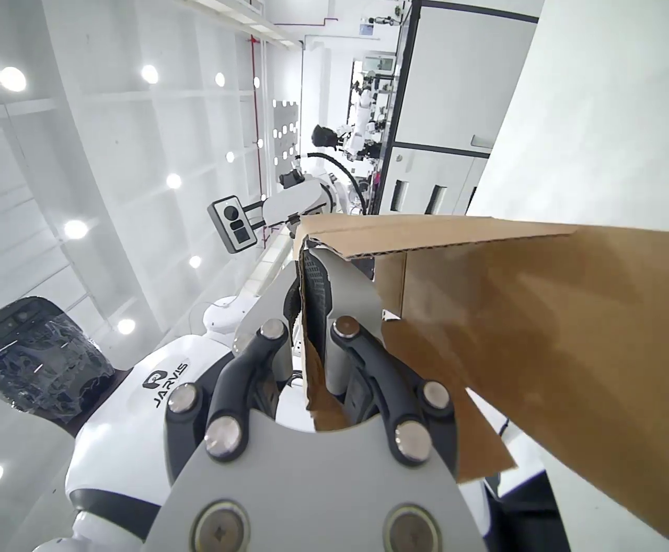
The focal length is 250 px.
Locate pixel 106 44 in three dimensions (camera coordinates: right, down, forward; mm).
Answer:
(-3420, -3516, 3512)

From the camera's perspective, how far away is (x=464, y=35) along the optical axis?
0.643 metres

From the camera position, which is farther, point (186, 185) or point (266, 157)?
point (266, 157)

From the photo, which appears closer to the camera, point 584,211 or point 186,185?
point 584,211

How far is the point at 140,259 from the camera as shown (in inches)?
174.20

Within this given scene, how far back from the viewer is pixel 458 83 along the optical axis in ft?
2.319

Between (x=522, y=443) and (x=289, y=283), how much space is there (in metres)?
1.033

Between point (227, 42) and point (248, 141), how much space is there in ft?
7.341

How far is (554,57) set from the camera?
1.203 ft

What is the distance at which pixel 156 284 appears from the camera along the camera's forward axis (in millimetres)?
4770

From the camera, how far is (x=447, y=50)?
0.665 m

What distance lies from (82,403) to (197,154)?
6137mm

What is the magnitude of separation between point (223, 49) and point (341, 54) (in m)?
2.787

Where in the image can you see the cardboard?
(521, 313)

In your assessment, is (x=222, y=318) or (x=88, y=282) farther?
(x=88, y=282)

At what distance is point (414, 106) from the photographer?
76.5 centimetres

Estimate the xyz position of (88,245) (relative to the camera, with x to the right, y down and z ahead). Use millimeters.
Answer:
(-3666, -366, 3733)

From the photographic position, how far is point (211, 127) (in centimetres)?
561.5
